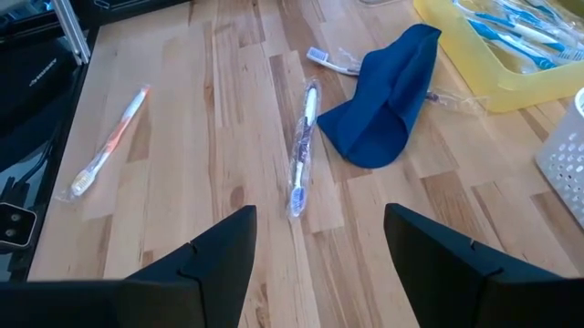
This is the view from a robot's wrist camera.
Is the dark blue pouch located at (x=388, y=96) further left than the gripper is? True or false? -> false
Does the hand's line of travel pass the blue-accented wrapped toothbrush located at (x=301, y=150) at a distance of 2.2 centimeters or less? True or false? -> false
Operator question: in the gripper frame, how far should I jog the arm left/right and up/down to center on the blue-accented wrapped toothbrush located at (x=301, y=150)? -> 0.7 centimeters left; 5.1 centimeters down
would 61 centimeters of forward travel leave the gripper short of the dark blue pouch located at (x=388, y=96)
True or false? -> false
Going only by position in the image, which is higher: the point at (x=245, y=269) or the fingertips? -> the fingertips
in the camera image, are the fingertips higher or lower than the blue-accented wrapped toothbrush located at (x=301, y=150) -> lower
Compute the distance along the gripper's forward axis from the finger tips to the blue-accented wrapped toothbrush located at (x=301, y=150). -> 23.3 centimeters
